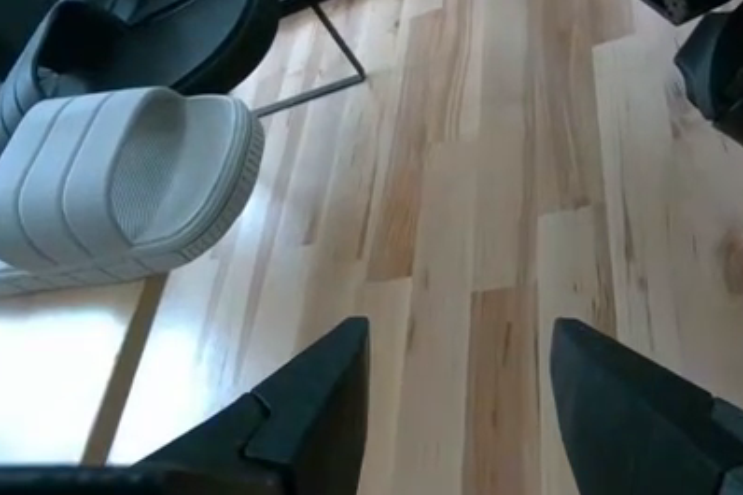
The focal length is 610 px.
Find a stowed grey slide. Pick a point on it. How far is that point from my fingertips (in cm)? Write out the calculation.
Where the fingertips would meet: at (472, 350), depth: about 11.0 cm
Stowed grey slide: at (111, 195), depth: about 27.4 cm
Ahead = object depth - fingertip depth = 27.4 - 11.0 = 16.4 cm
Right of the fingertips: about -14.9 cm
Down from the fingertips: about -4.1 cm
Distance = sqrt(ahead^2 + right^2 + down^2) = sqrt(16.4^2 + (-14.9)^2 + (-4.1)^2) = 22.5 cm
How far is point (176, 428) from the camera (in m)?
0.45
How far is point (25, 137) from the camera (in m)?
0.30
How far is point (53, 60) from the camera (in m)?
0.39
